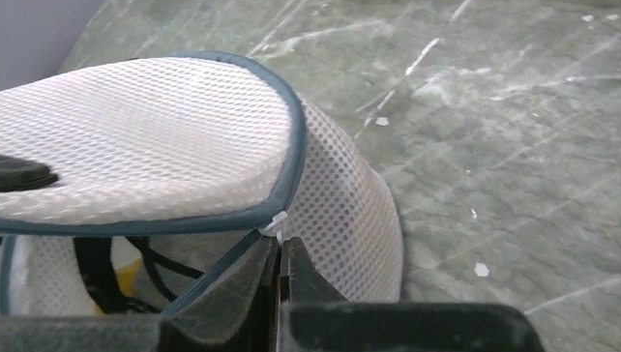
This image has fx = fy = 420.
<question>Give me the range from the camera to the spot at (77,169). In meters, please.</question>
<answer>0.135</answer>
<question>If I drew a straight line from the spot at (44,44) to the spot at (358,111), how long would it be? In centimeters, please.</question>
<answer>54.8</answer>
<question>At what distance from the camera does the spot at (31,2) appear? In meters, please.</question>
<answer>0.573</answer>
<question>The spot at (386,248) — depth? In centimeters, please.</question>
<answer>19.2</answer>
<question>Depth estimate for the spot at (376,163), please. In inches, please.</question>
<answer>10.7</answer>
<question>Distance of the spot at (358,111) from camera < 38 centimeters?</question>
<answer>Yes.</answer>
